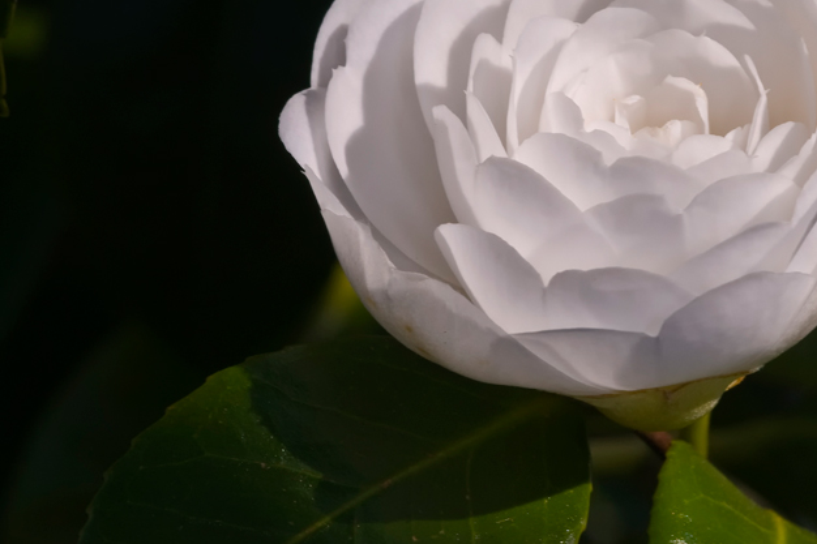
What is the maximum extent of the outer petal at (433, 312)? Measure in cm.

Around 4.0 cm

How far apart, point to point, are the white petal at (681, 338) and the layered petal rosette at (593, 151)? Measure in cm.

Around 2.3 cm

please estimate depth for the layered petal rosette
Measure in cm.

Around 16.1 cm

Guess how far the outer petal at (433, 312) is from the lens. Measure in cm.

Around 16.0 cm

